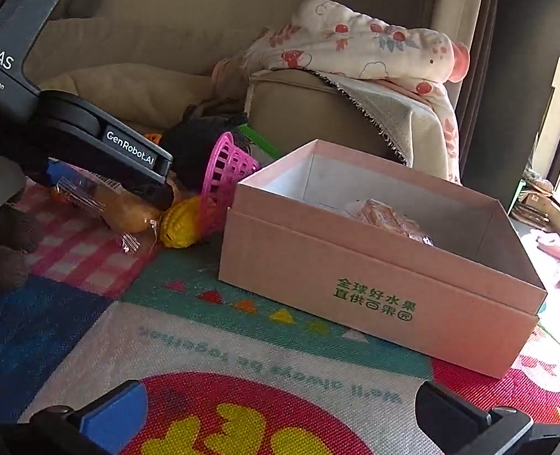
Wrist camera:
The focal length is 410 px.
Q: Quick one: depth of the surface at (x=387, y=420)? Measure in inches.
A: 7.2 in.
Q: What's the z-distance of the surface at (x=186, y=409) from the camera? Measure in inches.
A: 6.6 in.
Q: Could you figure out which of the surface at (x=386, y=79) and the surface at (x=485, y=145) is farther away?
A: The surface at (x=485, y=145).
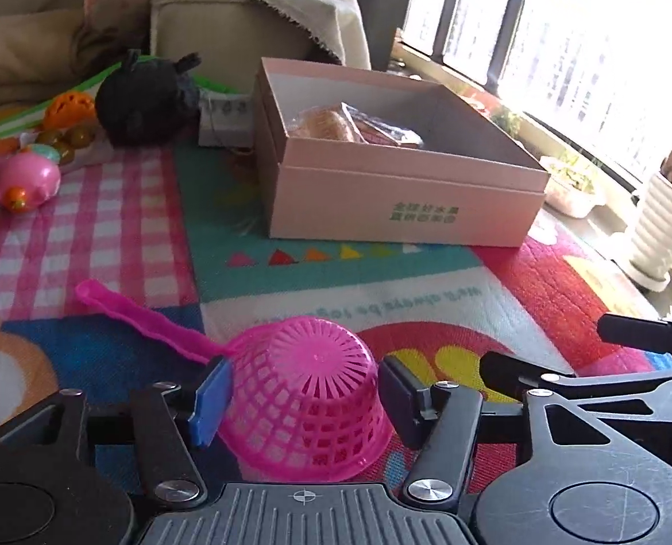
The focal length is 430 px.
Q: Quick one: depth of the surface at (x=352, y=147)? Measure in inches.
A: 9.3 in.
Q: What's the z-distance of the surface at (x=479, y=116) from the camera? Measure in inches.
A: 14.2 in.
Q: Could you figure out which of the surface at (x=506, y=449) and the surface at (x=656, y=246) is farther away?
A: The surface at (x=656, y=246).
